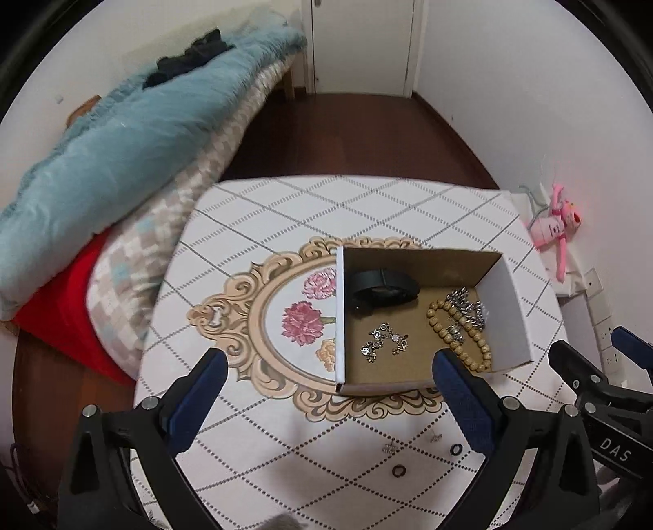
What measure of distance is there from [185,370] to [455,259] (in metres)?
0.311

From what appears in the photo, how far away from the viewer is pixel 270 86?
84.9cm

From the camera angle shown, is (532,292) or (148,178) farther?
(148,178)

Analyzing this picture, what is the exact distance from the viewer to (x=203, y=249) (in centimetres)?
31.2

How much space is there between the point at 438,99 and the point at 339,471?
2039 mm

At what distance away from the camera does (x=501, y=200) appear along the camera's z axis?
14.62 inches

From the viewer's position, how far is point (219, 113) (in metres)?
0.429

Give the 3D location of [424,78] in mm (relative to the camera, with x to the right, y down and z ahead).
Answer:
(779, -1624, 1449)

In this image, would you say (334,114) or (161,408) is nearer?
(161,408)

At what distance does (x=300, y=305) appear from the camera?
271 millimetres

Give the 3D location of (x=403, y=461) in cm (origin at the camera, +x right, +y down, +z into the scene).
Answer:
(7.1, 17.6, 18.4)

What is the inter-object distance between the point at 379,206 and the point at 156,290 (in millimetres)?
358

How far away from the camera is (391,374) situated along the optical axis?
23.1 cm

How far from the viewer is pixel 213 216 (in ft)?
1.130

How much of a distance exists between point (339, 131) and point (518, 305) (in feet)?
4.787

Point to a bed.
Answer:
(122, 135)

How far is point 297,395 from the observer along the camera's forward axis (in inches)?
8.72

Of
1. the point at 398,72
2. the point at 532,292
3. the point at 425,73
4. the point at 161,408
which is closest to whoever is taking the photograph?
the point at 161,408
